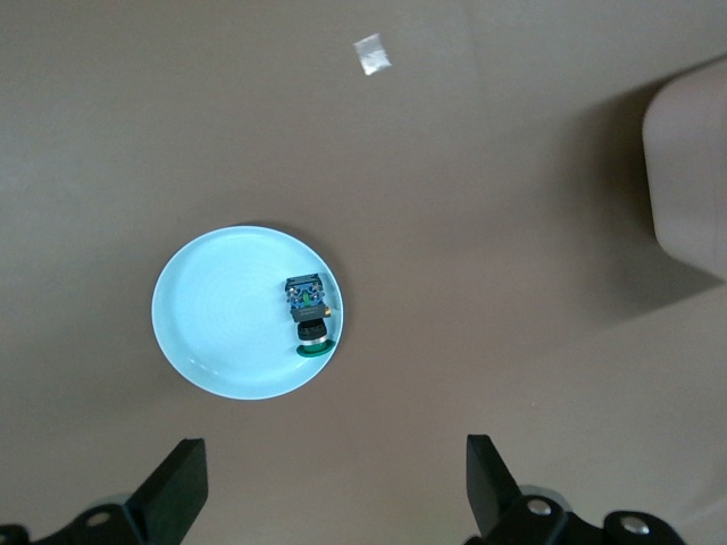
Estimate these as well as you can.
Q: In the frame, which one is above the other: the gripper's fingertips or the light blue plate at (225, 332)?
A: In the frame, the light blue plate at (225, 332) is above the gripper's fingertips.
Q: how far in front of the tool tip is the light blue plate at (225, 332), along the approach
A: 28.9 cm from the fingertips.
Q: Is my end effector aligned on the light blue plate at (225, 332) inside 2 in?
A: No
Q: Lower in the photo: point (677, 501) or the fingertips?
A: In the photo, point (677, 501) appears lower than the fingertips.
